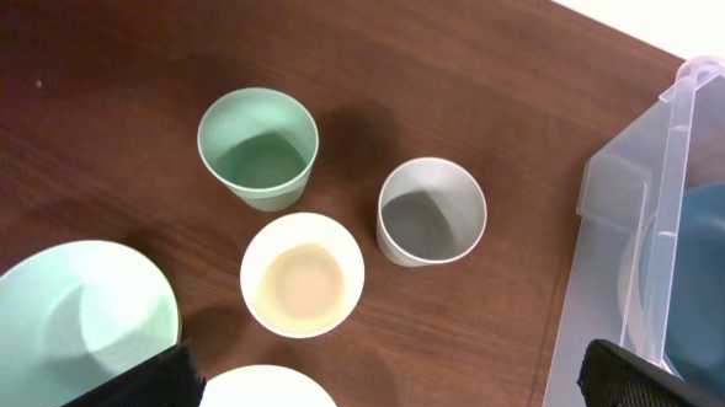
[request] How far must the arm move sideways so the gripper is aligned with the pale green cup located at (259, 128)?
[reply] Left 10.6 centimeters.
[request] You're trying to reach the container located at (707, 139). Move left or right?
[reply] Right.
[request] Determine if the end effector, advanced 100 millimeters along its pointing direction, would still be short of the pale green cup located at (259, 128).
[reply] Yes.
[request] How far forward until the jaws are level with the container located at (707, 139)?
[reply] About 27.6 centimeters.
